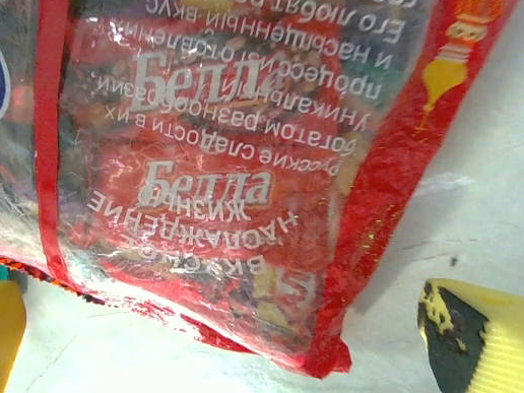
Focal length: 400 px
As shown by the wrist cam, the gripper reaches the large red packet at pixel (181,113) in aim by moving up.
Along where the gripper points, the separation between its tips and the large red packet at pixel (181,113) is 3 centimeters.
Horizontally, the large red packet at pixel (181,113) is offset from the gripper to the left.
